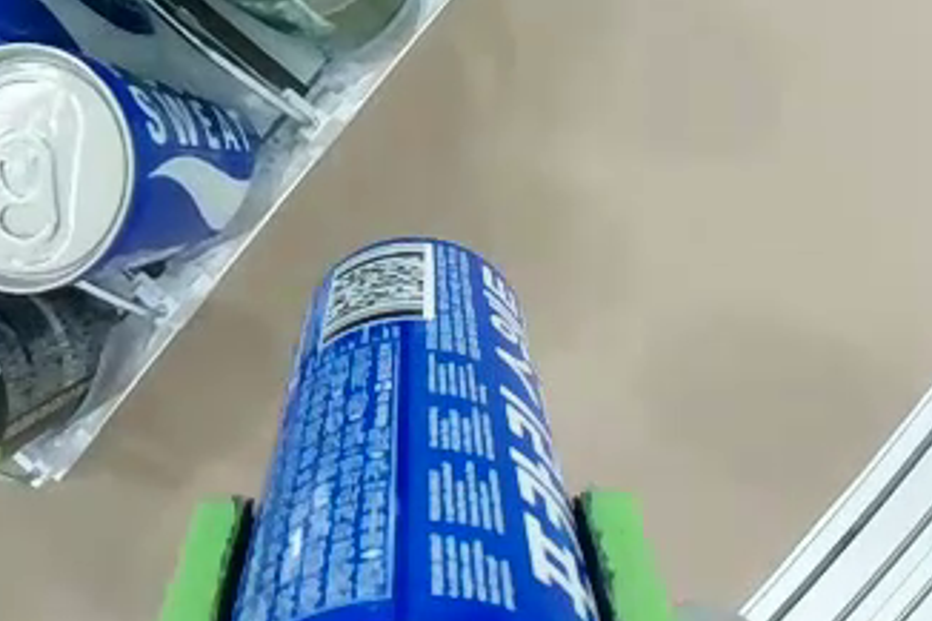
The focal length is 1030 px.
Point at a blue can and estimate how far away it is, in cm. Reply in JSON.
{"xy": [413, 516], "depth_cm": 11.7}
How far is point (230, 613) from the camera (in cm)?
12.0
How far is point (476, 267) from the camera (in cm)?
20.0
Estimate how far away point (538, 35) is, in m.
0.34
